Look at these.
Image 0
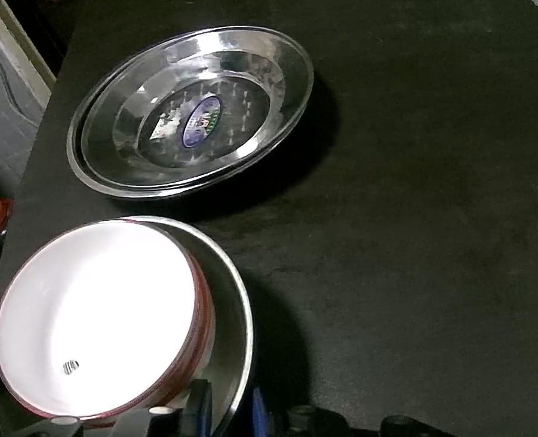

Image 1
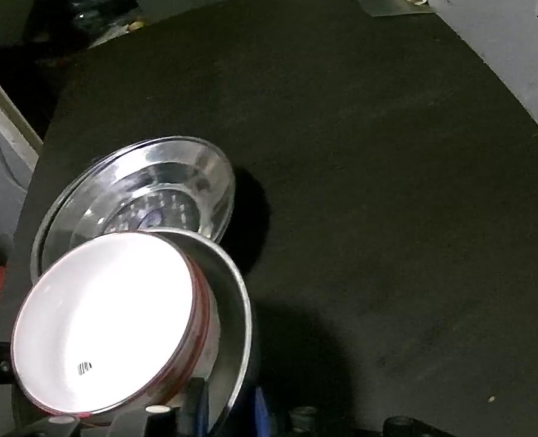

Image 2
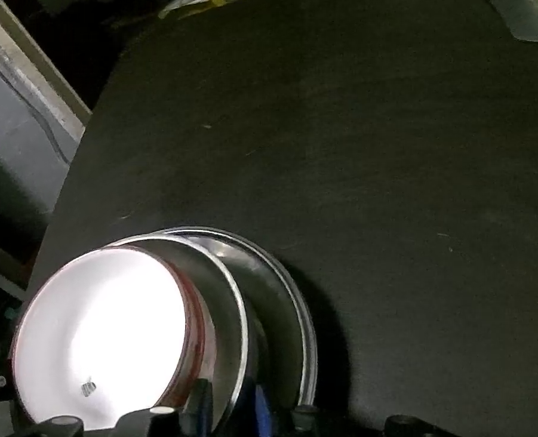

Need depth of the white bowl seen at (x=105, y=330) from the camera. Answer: Estimated at 153 mm.
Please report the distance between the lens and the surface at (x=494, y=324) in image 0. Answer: The camera is 190 mm from the surface at (x=494, y=324) in image 0.
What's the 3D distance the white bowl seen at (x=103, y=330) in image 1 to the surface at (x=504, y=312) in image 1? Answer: About 212 mm apart.
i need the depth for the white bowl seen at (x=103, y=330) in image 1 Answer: Roughly 152 mm.
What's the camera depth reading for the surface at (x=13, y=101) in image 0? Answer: Approximately 979 mm.
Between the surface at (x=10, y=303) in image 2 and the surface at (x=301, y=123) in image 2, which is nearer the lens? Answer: The surface at (x=301, y=123) in image 2, I think.
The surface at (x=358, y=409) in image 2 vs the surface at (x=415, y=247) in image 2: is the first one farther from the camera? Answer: No
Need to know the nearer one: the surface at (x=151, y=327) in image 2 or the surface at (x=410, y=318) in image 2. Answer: The surface at (x=151, y=327) in image 2.
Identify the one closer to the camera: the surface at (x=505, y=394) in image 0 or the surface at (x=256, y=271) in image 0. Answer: It's the surface at (x=505, y=394) in image 0.
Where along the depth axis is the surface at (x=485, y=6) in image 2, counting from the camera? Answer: 344 mm or so.
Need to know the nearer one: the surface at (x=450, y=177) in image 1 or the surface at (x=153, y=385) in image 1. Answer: The surface at (x=153, y=385) in image 1 is nearer the lens.
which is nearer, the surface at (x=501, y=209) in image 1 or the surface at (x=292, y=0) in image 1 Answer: Looks like the surface at (x=501, y=209) in image 1.
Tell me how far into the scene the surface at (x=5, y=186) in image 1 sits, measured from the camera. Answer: That's 1063 mm.
